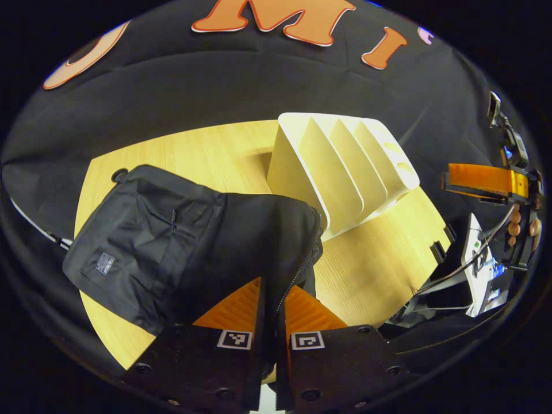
1. How far from the camera would you say the surface at (130,279) is?
0.221 m
2. Answer this for the image: the black schoolbag seen at (169,248) closer to the camera than the surface at (365,283)?
Yes
3. Is the surface at (186,88) nearer the camera than the surface at (138,192), or is it the reverse?
The surface at (138,192)
